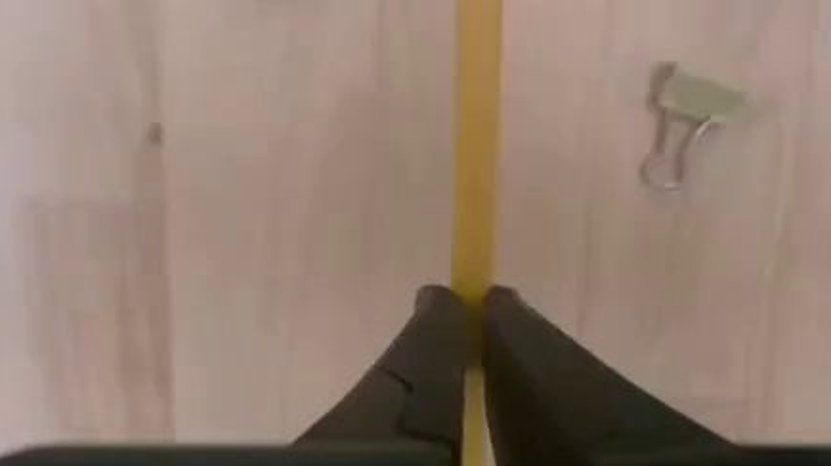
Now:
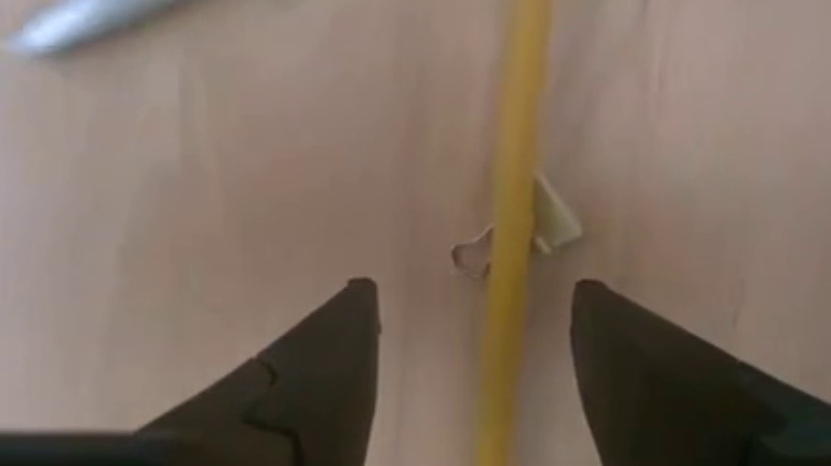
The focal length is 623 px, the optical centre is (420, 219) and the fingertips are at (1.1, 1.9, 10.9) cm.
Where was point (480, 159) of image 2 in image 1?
[665, 70]
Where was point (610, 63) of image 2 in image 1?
out of view
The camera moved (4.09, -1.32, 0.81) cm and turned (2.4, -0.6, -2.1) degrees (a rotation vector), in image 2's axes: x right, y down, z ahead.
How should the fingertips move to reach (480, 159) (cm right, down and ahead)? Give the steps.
Same point in image 1: (665, 70)
Lens distortion: small
Without the rotation = (665, 70) rotated by (-2.4, 0.6, 2.1) degrees = (675, 106)
Parallax in x = 675 - 480 = 195 px
Pixels from centre = 675 - 420 = 255 px
Depth = (focal length * move right - pixels from centre * move ahead) / parallax = (623 * 4.09 - 255 * 0.81) / 195 = (2548.07 - 206.55) / 195 = 2341.52 / 195 = 12.0 cm
Right of the camera = (x - centre x) * depth / focal length = (480 - 420) * 12.0 / 623 = 1.2 cm
Down from the camera = (y - centre y) * depth / focal length = (159 - 219) * 12.0 / 623 = -1.2 cm
Offset = (right, down, depth) - fingertips = (1.2, -1.2, 12.0) - (1.1, 1.9, 10.9) = (0.1, -3.1, 1.1) cm
Between the fingers? no
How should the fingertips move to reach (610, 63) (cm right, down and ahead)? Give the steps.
Same point in image 1: out of view, so can't triangulate
Depth by eye ≈ 11.8 cm
Right of the camera = (x - centre x) * depth / focal length = (610 - 420) * 11.8 / 623 = 3.6 cm
Down from the camera = (y - centre y) * depth / focal length = (63 - 219) * 11.8 / 623 = -3.0 cm
Offset = (right, down, depth) - fingertips = (3.6, -3.0, 11.8) - (1.1, 1.9, 10.9) = (2.5, -4.9, 0.9) cm
Between the fingers? no
